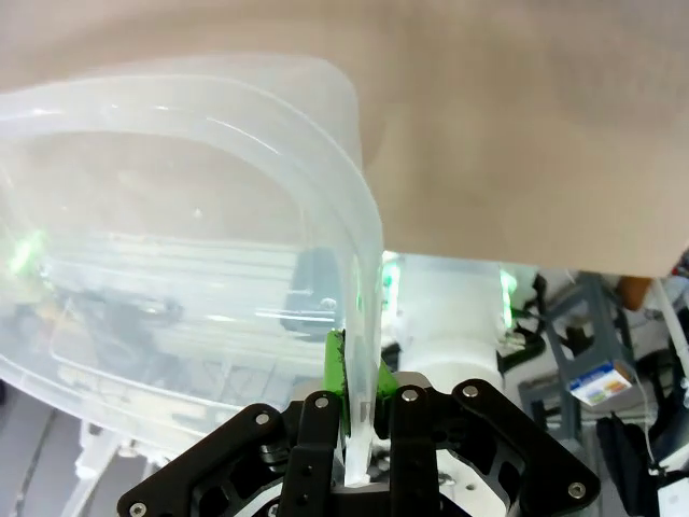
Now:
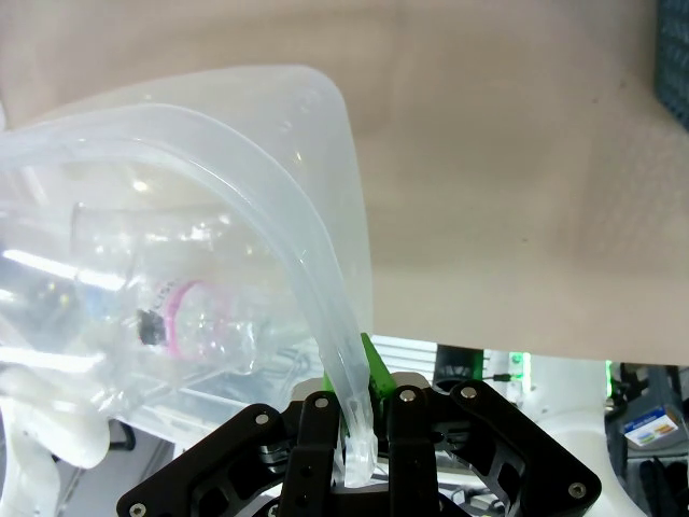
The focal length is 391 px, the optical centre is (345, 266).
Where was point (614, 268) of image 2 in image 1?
[431, 102]
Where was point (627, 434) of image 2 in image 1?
[573, 392]
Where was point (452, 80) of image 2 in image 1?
out of view
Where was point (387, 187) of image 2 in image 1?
[125, 42]
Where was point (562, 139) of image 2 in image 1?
out of view
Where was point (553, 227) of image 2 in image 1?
[318, 47]
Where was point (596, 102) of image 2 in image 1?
out of view
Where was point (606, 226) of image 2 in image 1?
[396, 35]
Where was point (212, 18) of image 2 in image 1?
out of view
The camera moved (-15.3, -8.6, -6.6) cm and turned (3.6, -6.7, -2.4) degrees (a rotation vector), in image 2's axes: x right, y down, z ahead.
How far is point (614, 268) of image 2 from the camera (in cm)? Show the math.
Same point in image 1: (431, 102)
Lens distortion: too large to triangulate
Depth ≈ 28.6 cm
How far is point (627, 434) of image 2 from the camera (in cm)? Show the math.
Same point in image 1: (573, 392)
Lens distortion: too large to triangulate
Depth ≈ 116.3 cm
